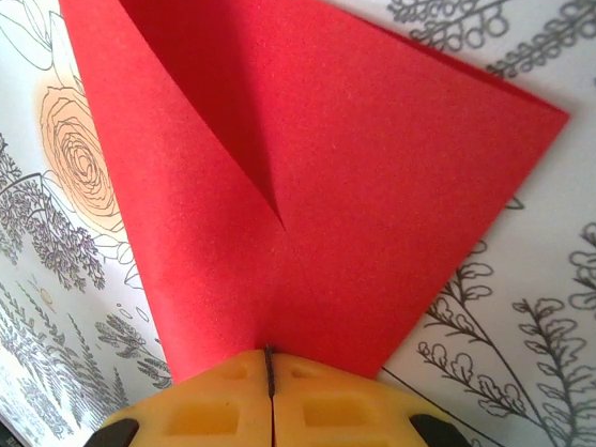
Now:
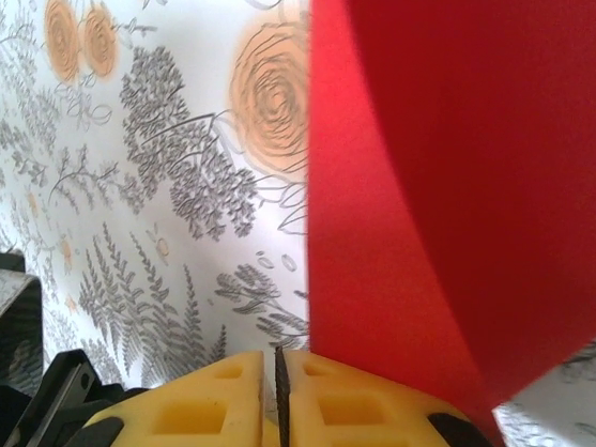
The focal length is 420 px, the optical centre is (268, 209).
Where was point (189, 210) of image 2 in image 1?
[53, 263]
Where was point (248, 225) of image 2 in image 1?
[101, 279]
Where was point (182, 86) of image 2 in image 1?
[6, 144]
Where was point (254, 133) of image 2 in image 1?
[76, 193]
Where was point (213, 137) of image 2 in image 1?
[47, 195]
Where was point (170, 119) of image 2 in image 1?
[8, 176]
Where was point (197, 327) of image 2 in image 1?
[96, 368]
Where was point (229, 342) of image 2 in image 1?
[124, 382]
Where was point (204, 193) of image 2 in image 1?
[59, 247]
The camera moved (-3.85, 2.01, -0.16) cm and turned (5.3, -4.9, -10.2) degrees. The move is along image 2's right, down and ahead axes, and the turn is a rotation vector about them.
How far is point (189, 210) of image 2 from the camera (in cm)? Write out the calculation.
Same point in image 1: (53, 263)
Lens distortion: small
With the camera's turn undone = (53, 263) rotated by (-5.3, 4.9, 10.2) degrees = (85, 265)
Parallax in x = 85 - 189 = -104 px
Pixels from centre = 85 - 268 = -183 px
Depth = (focal length * move right - pixels from centre * move ahead) / parallax = (420 * (-3.85) - (-183) * (-0.16)) / (-104) = (-1617 - 29.28) / (-104) = -1646.28 / (-104) = 15.8 cm
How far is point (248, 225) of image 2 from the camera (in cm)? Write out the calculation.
Same point in image 1: (101, 279)
Lens distortion: small
With the camera's turn undone = (101, 279) rotated by (-5.3, 4.9, 10.2) degrees = (126, 289)
Parallax in x = 126 - 248 = -122 px
Pixels from centre = 126 - 268 = -142 px
Depth = (focal length * move right - pixels from centre * move ahead) / parallax = (420 * (-3.85) - (-142) * (-0.16)) / (-122) = (-1617 - 22.72) / (-122) = -1639.72 / (-122) = 13.4 cm
